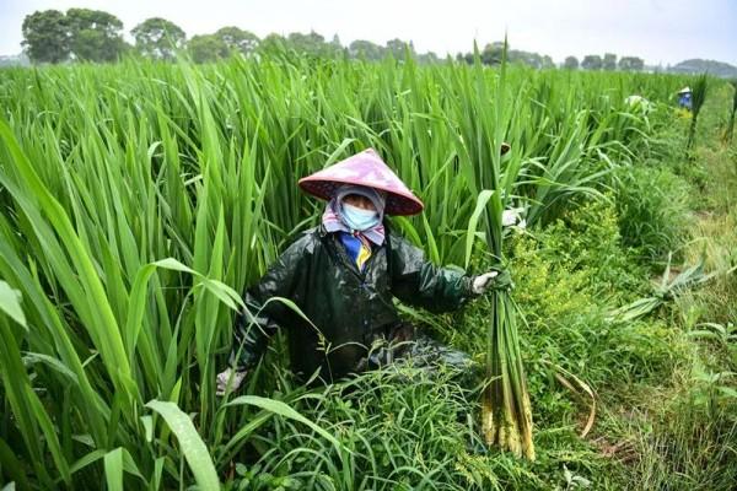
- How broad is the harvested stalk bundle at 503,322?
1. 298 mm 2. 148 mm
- 2.
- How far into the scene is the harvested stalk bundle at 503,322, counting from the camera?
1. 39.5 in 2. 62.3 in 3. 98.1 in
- 3.
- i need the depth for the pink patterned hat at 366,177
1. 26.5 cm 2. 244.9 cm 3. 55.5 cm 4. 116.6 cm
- 2.
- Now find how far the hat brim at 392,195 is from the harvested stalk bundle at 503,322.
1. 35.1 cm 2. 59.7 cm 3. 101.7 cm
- 2.
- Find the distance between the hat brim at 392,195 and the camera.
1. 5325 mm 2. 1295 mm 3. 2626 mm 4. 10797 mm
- 3.
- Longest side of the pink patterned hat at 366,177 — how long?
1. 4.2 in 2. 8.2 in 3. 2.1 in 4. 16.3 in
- 4.
